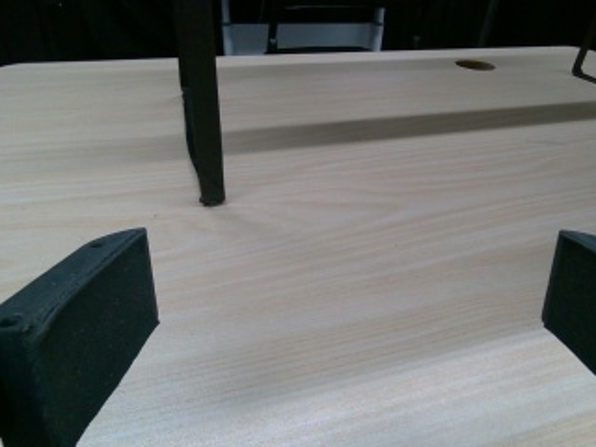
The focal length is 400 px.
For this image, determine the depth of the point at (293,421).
0.143 metres

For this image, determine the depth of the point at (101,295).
0.074 metres

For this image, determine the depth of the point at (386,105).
0.428 metres

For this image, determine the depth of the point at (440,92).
0.482 metres

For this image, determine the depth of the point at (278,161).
0.309 metres

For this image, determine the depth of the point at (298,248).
0.224 metres

